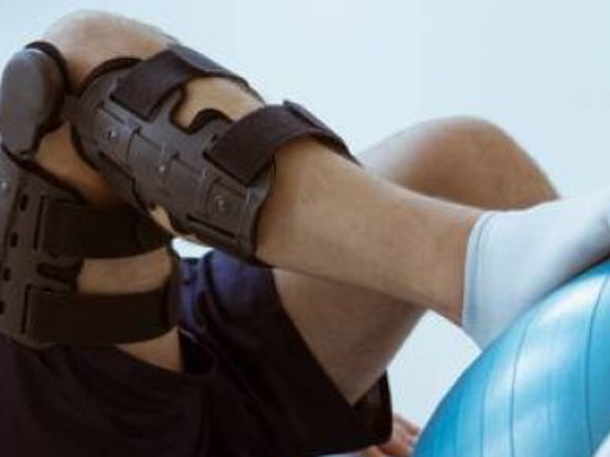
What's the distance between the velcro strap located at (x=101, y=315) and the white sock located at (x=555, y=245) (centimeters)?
About 46 centimeters apart.
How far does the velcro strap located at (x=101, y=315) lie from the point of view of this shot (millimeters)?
2267 millimeters or so.
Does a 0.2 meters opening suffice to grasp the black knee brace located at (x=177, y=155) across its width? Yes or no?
Yes
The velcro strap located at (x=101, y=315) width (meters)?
Best guess: 0.04 meters.
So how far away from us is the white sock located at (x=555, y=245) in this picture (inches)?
The camera is 80 inches from the white sock located at (x=555, y=245).
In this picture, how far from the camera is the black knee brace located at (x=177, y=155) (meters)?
Somewhere near 2.14 meters.
